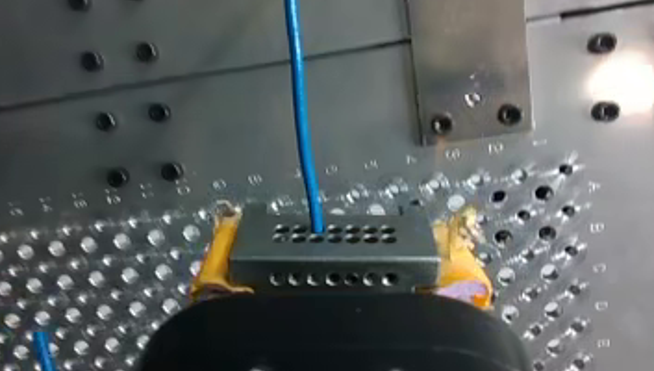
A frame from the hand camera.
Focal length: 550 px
Which of pixel (503, 171) and pixel (367, 256) is the camera farther from?
Answer: pixel (503, 171)
Range to pixel (23, 360)?
Answer: 33.1 centimetres
What depth does the camera see pixel (365, 266) at?
Answer: 11.2 centimetres
distance from camera to pixel (112, 288)?
Answer: 31.3 centimetres
How far back from the lens is pixel (236, 19)?
Answer: 27.7 centimetres
Estimate the distance from the camera to pixel (75, 260).
Answer: 31.5 centimetres
So how far is pixel (75, 260) from pixel (503, 171)?
Answer: 23.7 centimetres
